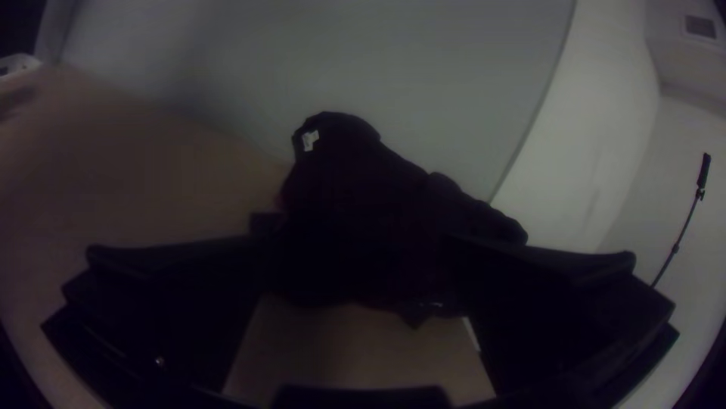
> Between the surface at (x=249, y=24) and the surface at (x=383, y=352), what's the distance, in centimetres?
71.8 cm
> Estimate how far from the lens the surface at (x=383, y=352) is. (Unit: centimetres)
21.5 cm
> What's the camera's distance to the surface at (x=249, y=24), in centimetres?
53.9 cm
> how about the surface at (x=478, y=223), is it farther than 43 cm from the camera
no
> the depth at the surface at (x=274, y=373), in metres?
0.150 m
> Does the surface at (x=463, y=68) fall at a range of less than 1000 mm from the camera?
yes
